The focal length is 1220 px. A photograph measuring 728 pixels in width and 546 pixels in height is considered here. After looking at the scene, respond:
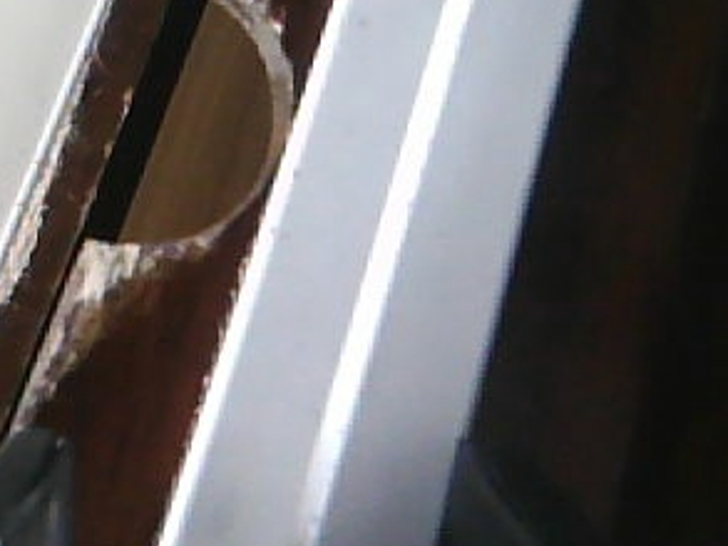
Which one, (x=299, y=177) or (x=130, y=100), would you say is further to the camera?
(x=130, y=100)

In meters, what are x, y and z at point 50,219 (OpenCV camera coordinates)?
(-0.064, -0.011, 0.247)

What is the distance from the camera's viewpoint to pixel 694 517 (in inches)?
11.16

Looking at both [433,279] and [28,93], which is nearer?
[433,279]

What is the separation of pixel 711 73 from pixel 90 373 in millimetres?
82

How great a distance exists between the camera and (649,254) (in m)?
0.14

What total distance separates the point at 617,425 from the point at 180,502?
53 mm

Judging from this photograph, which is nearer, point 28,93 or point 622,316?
point 622,316

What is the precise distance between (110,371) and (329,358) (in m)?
0.05

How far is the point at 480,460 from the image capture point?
108mm

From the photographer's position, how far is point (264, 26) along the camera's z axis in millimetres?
151

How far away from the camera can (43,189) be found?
9.76 inches

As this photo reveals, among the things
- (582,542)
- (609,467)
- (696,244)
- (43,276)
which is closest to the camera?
(582,542)

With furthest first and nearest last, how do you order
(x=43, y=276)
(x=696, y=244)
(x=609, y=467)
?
(x=696, y=244)
(x=43, y=276)
(x=609, y=467)

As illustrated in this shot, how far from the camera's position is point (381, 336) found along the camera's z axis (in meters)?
0.11

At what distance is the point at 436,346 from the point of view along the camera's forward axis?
109 millimetres

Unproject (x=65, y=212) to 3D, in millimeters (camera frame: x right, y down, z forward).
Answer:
(-61, -12, 248)

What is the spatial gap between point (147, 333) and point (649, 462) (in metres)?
0.17

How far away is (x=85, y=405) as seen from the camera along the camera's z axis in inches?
5.80

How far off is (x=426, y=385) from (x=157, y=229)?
15.4cm

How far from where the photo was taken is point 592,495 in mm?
133

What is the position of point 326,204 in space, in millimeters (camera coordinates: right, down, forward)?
(-3, -6, 111)
